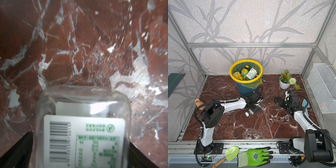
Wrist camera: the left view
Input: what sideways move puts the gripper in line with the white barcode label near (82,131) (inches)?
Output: 0.3 in to the right, more or less.
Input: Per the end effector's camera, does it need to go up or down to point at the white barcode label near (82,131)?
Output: The answer is up.
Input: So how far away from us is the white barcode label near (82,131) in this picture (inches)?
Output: The white barcode label near (82,131) sits about 2.4 in away.
